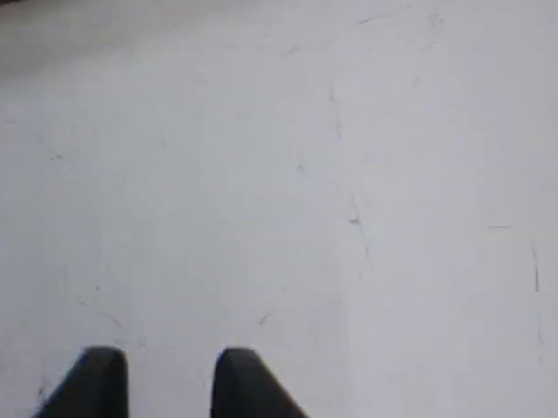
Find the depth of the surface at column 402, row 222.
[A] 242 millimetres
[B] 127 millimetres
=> A
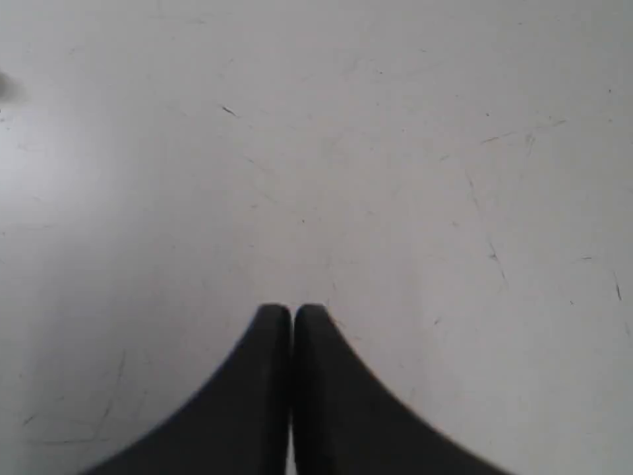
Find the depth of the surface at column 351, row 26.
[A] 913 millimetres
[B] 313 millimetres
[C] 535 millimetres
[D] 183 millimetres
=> B
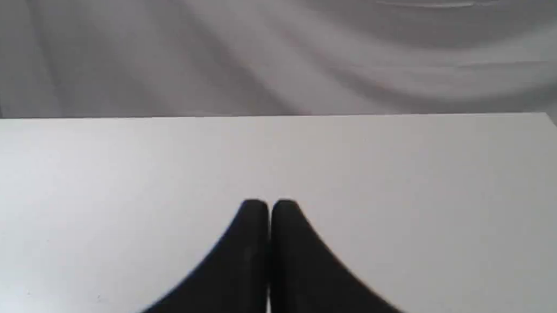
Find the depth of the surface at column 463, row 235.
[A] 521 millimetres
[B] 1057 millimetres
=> A
